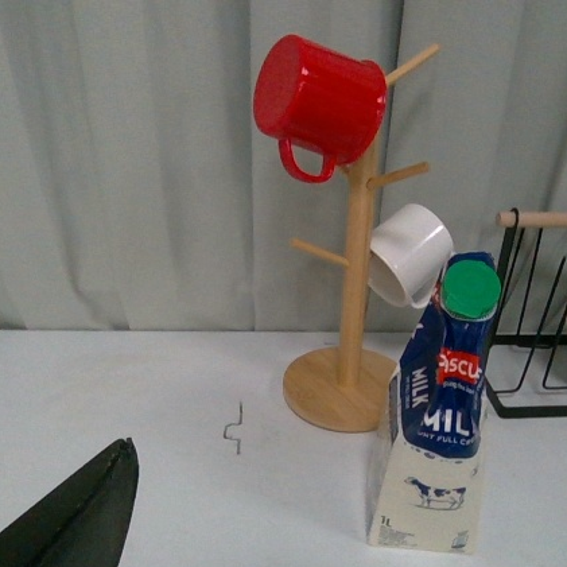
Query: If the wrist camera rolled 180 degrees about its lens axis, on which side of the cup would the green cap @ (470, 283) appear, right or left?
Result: left
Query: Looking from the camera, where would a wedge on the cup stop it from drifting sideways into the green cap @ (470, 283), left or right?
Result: right
